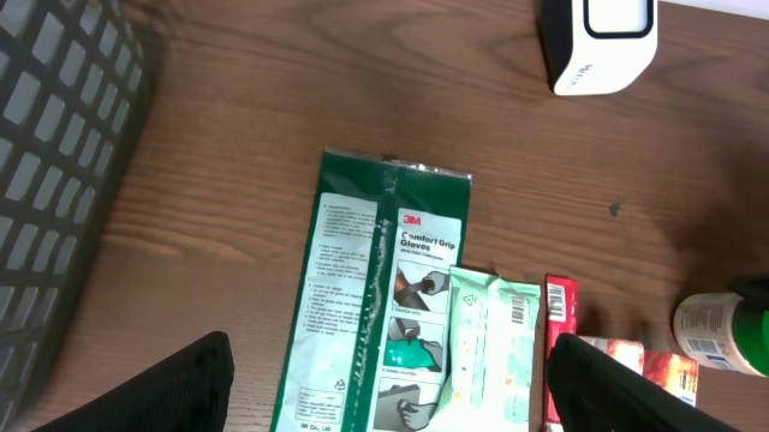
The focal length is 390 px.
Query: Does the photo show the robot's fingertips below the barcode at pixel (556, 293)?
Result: yep
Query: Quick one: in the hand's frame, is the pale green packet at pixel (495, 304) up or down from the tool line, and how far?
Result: down 5 in
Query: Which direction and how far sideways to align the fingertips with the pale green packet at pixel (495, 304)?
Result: right 4 in
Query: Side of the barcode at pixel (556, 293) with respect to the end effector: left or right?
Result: right
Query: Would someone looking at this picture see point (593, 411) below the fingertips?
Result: yep
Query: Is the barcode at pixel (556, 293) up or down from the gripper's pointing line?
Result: down
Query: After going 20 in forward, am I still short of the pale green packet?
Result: nope
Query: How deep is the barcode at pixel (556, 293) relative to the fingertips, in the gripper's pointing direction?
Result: roughly 9 in
